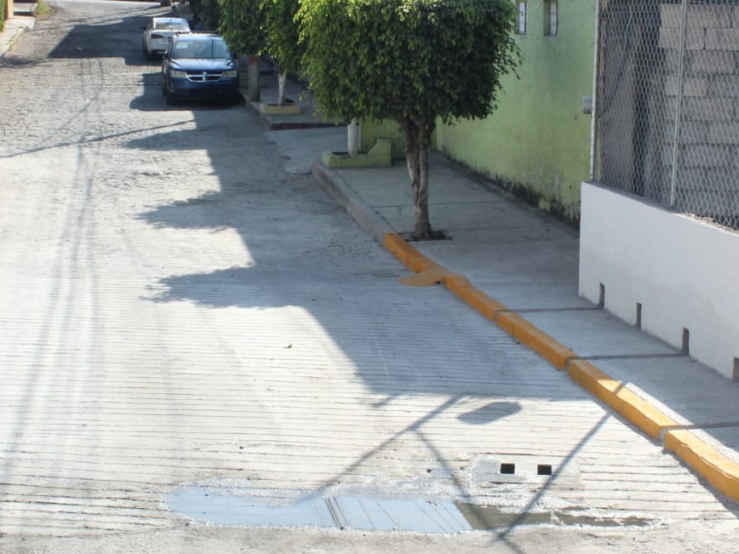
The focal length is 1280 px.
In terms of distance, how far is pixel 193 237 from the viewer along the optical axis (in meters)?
16.0

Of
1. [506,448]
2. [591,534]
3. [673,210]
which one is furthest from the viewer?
[673,210]

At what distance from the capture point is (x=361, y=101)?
1440cm

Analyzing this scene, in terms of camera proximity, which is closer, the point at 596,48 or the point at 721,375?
the point at 721,375

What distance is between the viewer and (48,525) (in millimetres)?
6168

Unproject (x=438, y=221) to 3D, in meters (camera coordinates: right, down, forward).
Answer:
(0.86, -0.70, 16.09)

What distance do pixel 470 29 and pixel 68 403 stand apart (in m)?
7.66

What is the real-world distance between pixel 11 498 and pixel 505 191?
1228 centimetres

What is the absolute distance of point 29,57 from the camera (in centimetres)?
4071

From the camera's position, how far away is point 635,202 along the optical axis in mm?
10209

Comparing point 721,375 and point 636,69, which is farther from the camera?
point 636,69

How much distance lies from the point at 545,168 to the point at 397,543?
10.7 metres

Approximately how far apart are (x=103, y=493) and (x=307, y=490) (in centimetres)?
107

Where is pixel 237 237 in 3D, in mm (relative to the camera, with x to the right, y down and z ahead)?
(-1665, -493, 16029)

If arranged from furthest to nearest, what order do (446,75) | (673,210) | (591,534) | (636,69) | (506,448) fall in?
(446,75), (636,69), (673,210), (506,448), (591,534)

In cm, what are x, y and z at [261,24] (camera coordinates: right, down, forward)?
(-229, -538, 2705)

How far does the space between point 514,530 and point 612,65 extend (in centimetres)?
645

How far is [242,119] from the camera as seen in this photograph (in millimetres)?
28329

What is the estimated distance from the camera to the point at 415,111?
14512mm

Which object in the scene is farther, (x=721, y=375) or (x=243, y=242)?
(x=243, y=242)

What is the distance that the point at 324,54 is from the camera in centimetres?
1465

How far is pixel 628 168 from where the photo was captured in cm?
1114

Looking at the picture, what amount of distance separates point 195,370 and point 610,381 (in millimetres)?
2965
